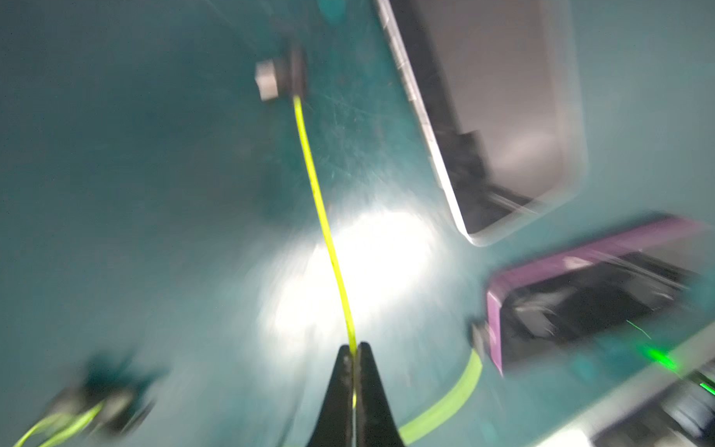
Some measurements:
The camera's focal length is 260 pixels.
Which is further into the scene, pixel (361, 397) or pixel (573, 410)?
pixel (573, 410)
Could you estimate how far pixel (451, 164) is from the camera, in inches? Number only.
5.2
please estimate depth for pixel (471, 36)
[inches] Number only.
4.6
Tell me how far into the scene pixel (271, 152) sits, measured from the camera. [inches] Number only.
4.7
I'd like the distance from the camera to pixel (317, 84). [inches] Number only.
4.5
